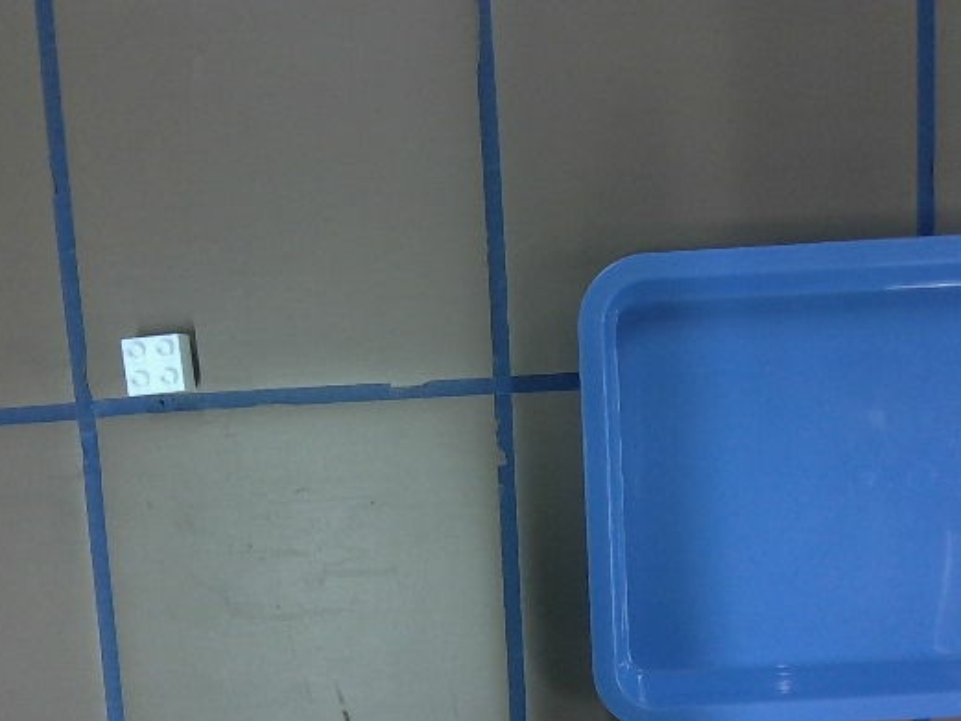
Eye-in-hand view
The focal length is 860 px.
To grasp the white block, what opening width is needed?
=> 4 cm, roughly.
